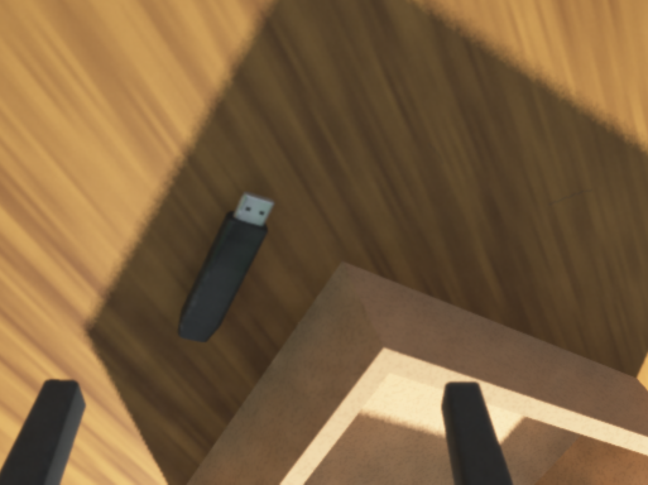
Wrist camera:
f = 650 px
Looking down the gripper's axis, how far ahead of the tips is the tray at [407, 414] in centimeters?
around 5.0 centimeters

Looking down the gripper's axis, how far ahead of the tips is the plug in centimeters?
around 4.4 centimeters

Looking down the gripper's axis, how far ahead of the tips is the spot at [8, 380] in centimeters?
around 3.2 centimeters

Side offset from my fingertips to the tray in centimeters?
right: 4.0 centimeters

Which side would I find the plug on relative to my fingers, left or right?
left

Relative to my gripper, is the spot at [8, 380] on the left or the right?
left

